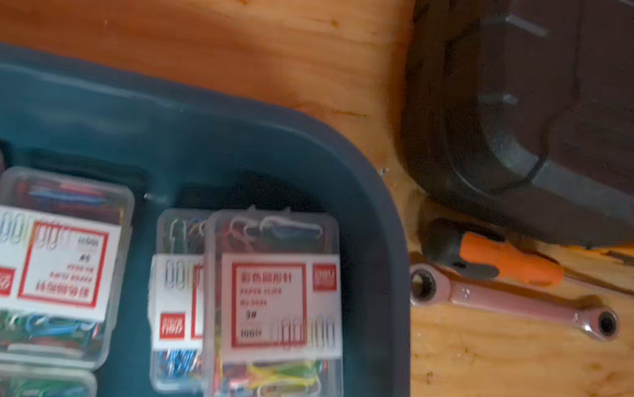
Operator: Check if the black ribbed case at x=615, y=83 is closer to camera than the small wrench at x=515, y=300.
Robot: yep
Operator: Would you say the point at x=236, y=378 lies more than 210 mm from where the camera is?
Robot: nope
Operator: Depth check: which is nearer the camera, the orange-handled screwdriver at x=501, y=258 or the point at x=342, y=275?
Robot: the point at x=342, y=275
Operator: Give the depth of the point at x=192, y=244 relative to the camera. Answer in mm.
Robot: 166 mm
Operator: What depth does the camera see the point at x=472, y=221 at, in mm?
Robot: 244 mm
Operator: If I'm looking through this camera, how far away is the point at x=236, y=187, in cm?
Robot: 18 cm
